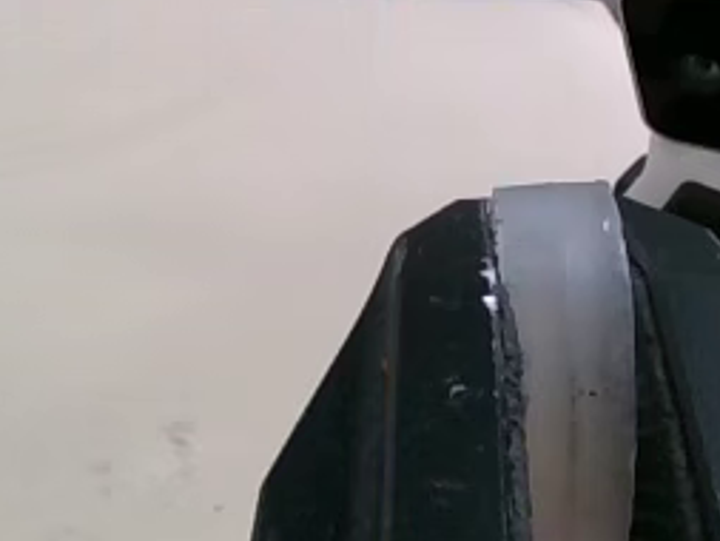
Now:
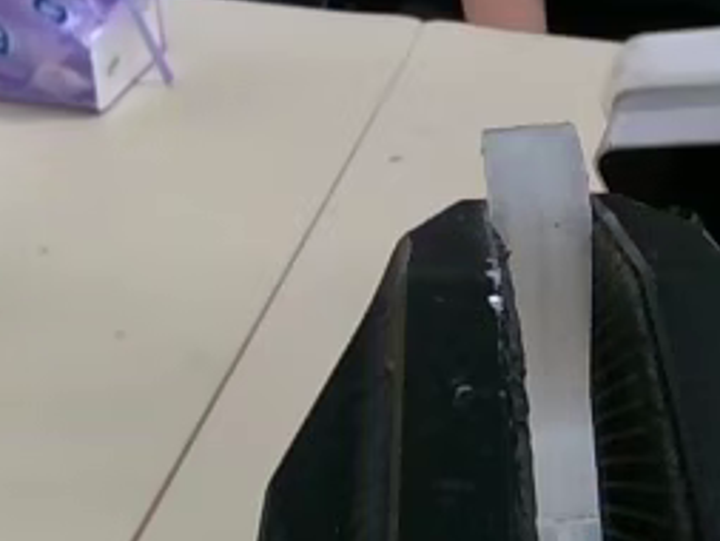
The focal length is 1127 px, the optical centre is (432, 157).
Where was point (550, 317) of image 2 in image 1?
moved
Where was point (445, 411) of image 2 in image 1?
on the gripper
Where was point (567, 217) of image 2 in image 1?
moved
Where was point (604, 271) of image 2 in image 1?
on the gripper
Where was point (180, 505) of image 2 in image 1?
out of view
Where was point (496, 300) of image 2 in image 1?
on the gripper
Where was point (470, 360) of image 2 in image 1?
on the gripper
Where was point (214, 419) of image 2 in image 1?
out of view
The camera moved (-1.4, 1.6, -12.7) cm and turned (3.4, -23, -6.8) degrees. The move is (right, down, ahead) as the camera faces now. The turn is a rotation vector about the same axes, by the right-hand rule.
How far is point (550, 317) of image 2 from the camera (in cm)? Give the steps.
Match in image 1: it moved, so can't triangulate
Depth ≈ 9.3 cm
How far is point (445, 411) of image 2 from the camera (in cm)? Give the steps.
Match in image 1: it moves with the camera, so can't triangulate
Depth ≈ 6.8 cm
